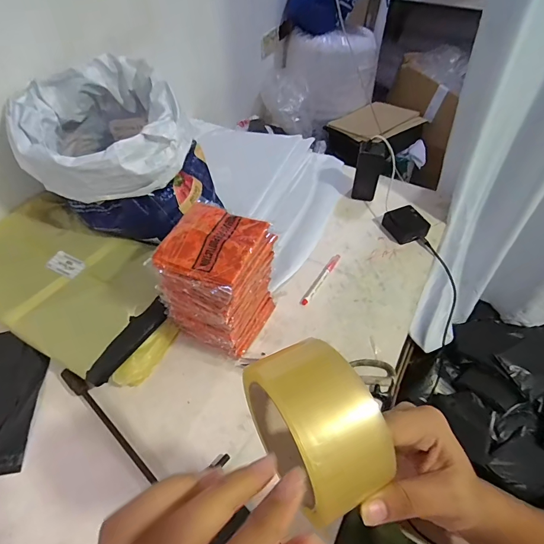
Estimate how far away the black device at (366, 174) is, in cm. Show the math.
Endpoints: (373, 140), (361, 200)
Real size ≈ 14.1 cm
Size in the image = √((373 - 361)² + (200 - 140)²) = 61 px
Focal length ≈ 360 px
Distance from the camera = focal length · real size / size in the image = 360 · 14.1 / 61 = 83.2 cm
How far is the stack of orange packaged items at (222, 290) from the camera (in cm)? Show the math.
Endpoints: (214, 204), (214, 348)
Real size ≈ 23.4 cm
Size in the image = 348 - 204 = 144 px
Distance from the camera = focal length · real size / size in the image = 360 · 23.4 / 144 = 58.5 cm
